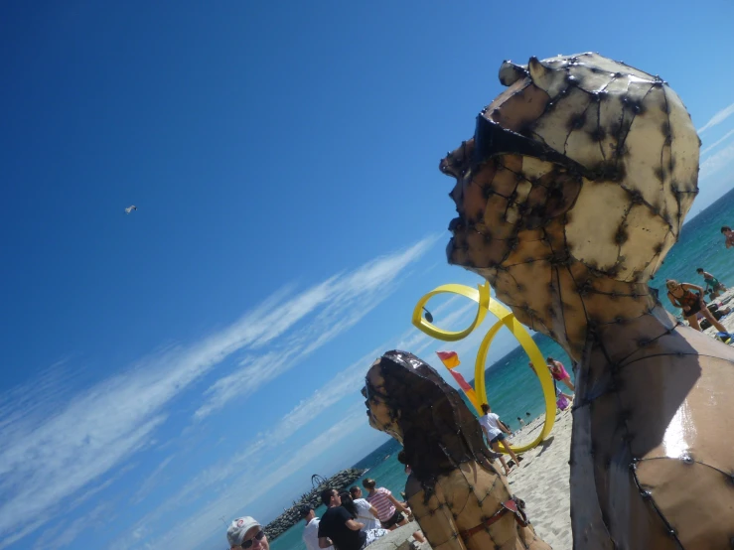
Find the depth of the smaller sculpture figure. (Unit: m)

2.40m

